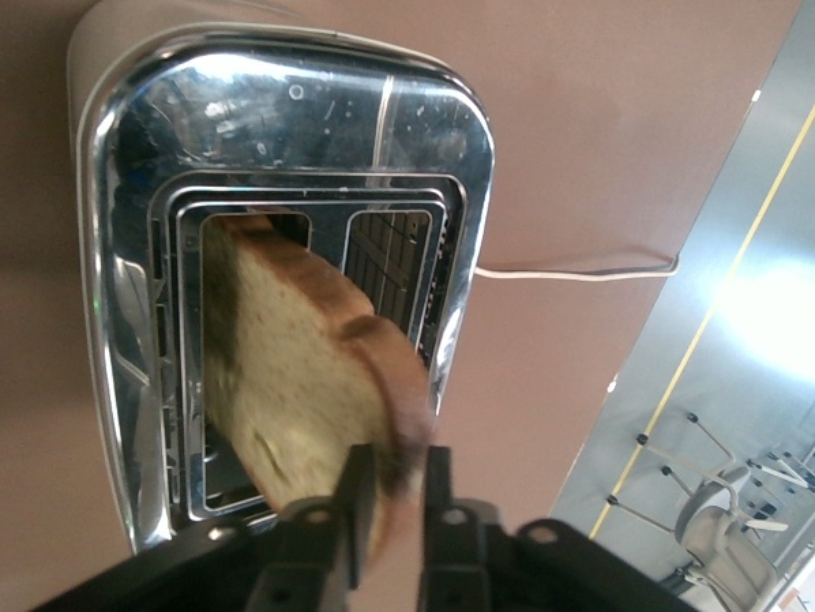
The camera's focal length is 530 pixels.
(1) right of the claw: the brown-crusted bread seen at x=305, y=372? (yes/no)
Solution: No.
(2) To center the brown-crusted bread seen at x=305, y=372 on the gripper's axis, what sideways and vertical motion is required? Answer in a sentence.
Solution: In the gripper's frame, pointing the fingers straight at the brown-crusted bread seen at x=305, y=372 calls for a shift of 0.032 m to the left and 0.031 m up.
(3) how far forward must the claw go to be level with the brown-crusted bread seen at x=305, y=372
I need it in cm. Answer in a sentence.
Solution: The gripper's remaining advance to be level with the brown-crusted bread seen at x=305, y=372 is 1 centimeter.
